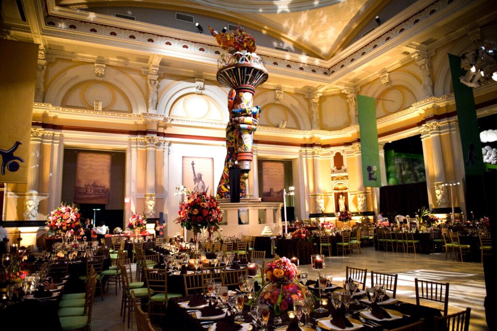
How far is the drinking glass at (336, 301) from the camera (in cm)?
260.5
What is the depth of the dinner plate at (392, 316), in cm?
265.6
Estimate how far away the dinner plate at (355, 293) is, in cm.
330.7
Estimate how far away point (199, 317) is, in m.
2.77
